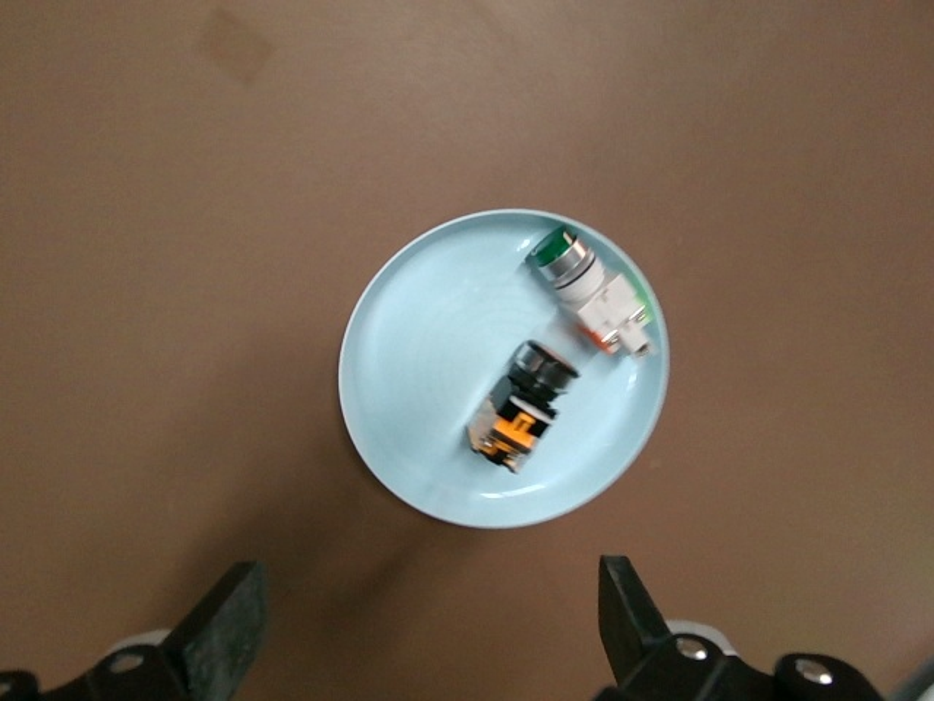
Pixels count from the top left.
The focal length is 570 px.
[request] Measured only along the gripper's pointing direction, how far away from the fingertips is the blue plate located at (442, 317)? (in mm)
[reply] About 159 mm along the axis.
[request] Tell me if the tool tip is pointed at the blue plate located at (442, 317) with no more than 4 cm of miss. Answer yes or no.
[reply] no
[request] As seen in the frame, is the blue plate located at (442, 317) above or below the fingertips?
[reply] The blue plate located at (442, 317) appears above the fingertips in the frame.
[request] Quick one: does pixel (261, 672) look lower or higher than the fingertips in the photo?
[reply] In the photo, pixel (261, 672) appears lower than the fingertips.
